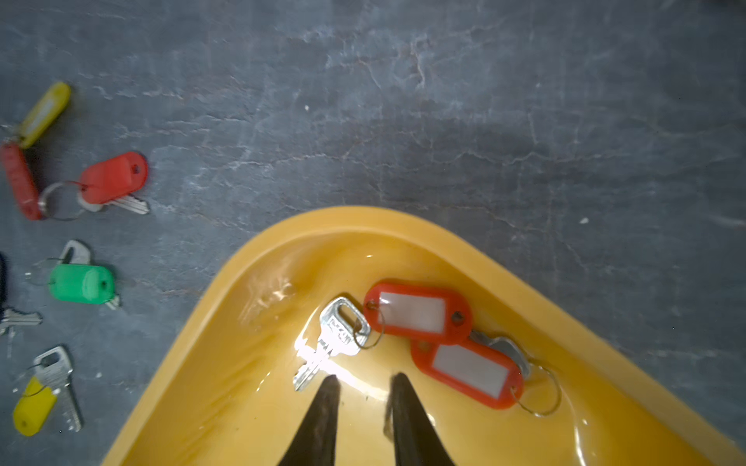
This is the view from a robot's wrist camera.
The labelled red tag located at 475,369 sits 5.1 centimeters from the gripper's fingertips.
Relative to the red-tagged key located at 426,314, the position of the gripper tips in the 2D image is lower.
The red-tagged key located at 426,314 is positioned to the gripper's right.
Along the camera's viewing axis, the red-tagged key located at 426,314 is 11.5 centimeters out.
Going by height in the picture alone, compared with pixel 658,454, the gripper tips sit higher.
